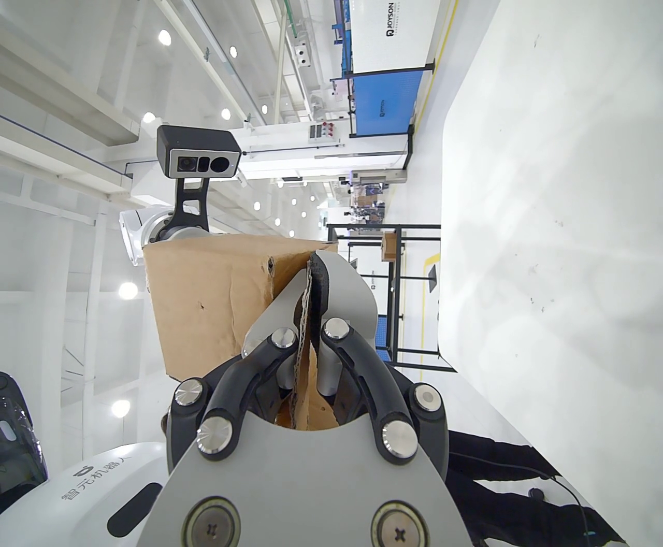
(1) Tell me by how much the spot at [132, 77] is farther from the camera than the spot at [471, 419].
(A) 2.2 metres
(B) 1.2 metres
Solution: (B)
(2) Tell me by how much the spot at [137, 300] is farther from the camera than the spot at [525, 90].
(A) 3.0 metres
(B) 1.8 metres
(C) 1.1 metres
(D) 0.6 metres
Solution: (A)
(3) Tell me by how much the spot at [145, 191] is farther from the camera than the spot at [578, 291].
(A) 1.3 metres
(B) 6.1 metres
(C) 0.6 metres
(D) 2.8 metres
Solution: (D)
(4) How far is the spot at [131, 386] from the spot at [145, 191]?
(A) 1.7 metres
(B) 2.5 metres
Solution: (B)
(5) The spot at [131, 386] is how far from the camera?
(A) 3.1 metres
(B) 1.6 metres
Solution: (A)
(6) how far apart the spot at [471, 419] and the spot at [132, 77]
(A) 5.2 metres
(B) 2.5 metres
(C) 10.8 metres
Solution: (A)
